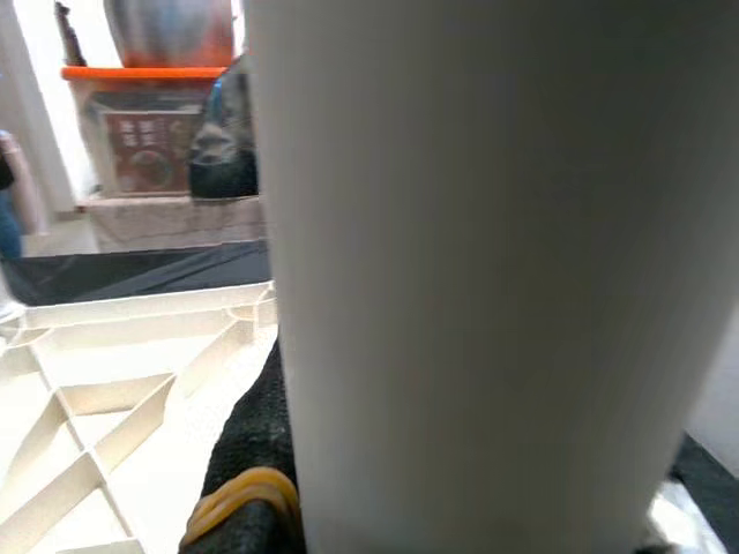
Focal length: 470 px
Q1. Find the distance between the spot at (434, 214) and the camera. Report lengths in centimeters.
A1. Around 4.4cm

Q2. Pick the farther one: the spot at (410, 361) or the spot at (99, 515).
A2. The spot at (99, 515)

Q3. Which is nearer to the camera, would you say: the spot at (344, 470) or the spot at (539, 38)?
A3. The spot at (539, 38)

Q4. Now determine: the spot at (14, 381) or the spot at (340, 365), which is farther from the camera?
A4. The spot at (14, 381)

